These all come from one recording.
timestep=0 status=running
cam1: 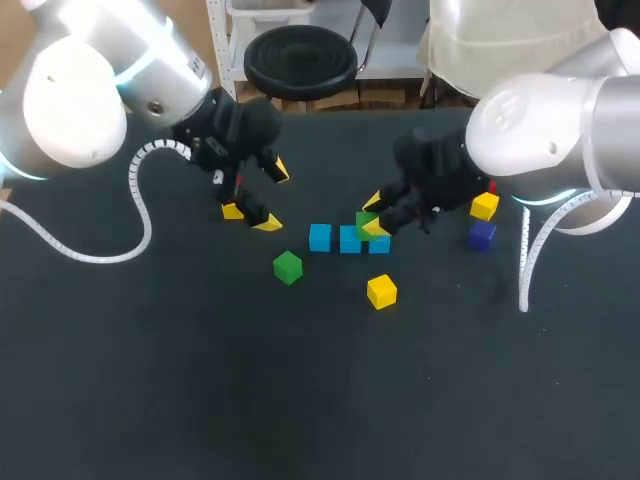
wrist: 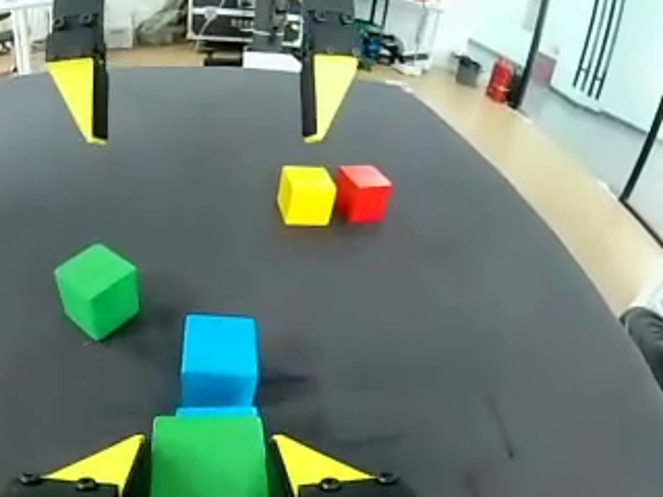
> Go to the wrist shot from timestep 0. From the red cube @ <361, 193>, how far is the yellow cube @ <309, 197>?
3.8 centimetres
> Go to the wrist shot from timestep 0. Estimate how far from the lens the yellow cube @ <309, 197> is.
28.8 centimetres
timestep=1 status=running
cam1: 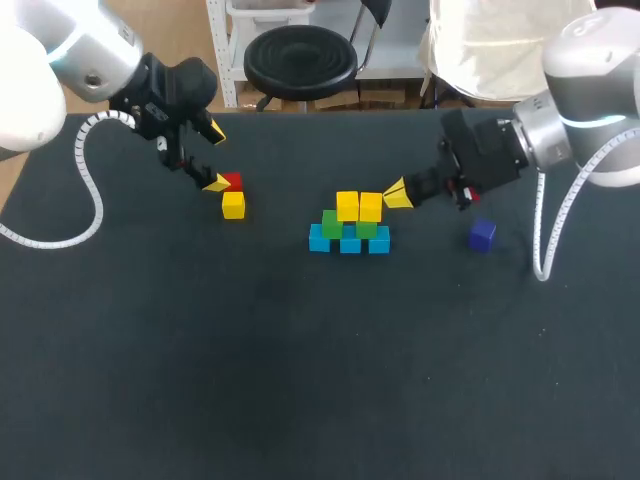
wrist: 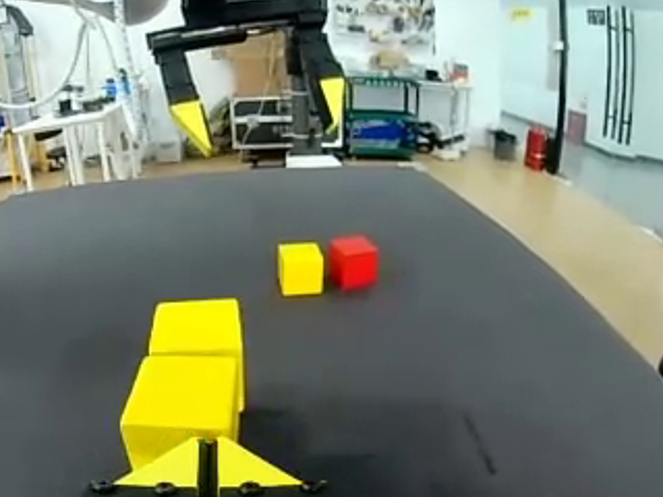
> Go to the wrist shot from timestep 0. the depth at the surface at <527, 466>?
18.9 centimetres
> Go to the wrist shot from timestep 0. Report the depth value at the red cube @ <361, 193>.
30.2 centimetres
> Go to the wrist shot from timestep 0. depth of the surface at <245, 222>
28.7 centimetres
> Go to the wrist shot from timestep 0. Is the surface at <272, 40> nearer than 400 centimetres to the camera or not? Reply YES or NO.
YES
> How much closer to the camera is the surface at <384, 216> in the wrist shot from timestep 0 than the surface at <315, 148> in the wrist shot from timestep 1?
237.9 centimetres
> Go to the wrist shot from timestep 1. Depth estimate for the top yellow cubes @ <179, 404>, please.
10.6 centimetres
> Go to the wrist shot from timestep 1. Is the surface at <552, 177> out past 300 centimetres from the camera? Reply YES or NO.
YES
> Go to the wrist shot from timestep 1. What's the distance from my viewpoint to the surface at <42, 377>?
22.0 centimetres
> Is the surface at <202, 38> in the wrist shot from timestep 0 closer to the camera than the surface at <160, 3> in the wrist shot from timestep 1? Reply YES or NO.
NO
